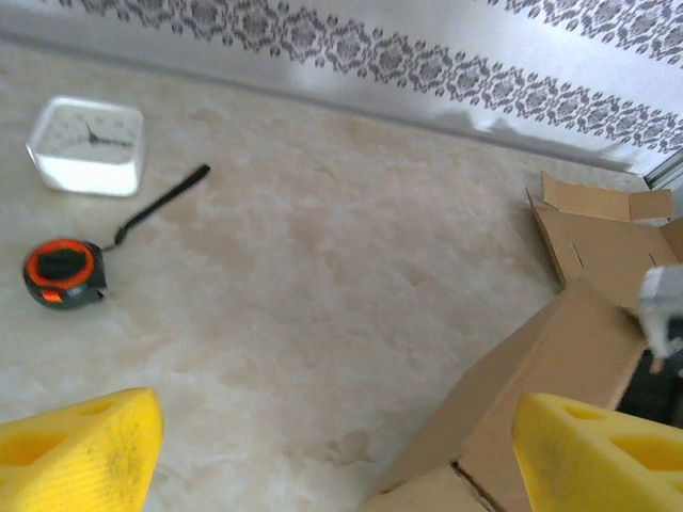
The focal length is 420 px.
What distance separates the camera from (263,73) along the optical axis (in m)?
0.555

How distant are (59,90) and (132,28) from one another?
11.7cm

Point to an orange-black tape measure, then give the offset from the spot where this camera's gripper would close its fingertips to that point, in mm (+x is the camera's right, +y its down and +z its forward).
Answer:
[64,272], offset (-210, -24, 228)

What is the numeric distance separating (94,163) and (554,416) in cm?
40.5

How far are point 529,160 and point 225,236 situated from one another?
0.495 metres

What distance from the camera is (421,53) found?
1.804 ft

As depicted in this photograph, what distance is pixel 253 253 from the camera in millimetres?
420

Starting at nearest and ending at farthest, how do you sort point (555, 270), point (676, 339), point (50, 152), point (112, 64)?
point (676, 339) < point (50, 152) < point (112, 64) < point (555, 270)

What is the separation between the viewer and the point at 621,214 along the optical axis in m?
0.645

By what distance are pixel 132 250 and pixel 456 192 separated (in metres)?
0.399

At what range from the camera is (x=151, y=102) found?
48.3 cm

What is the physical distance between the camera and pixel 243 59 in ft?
1.765

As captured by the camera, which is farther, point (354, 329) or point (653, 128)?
point (653, 128)

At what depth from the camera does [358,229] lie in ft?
1.563

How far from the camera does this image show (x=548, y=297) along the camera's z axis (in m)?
0.511

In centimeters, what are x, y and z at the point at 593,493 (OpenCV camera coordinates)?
(4.2, 3.8, 6.7)

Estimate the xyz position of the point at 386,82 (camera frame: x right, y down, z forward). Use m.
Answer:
(0.073, -0.246, 0.581)

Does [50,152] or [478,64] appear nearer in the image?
[50,152]

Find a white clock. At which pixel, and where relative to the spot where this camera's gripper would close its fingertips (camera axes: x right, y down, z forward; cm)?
[84, 144], offset (-23.4, -14.2, 29.5)
